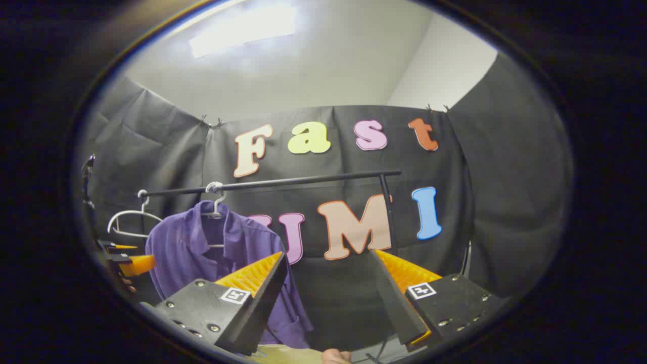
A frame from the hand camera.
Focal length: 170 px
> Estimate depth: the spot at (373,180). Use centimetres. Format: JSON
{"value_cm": 76.5}
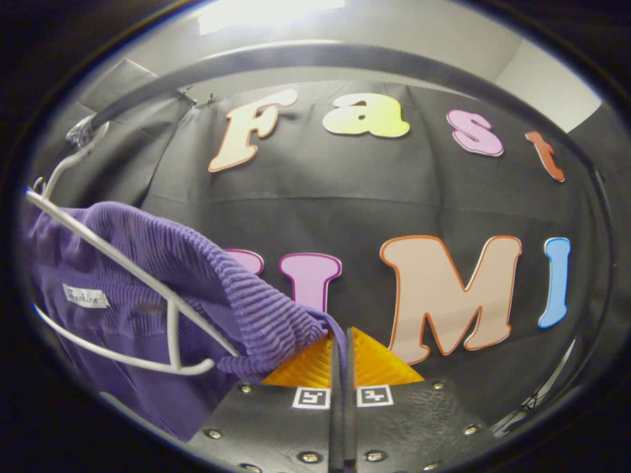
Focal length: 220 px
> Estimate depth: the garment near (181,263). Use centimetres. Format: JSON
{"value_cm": 10.8}
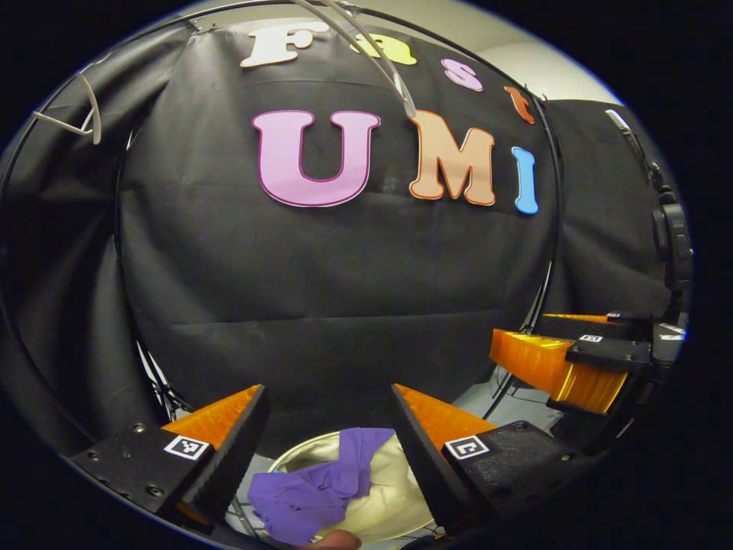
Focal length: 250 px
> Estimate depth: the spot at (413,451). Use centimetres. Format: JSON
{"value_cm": 8.3}
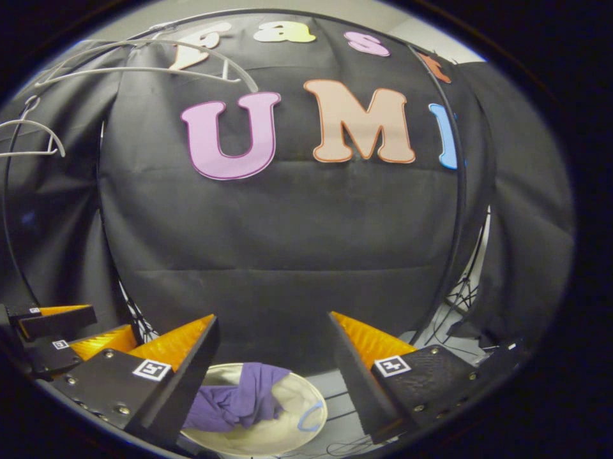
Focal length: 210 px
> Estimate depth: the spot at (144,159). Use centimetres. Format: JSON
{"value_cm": 43.2}
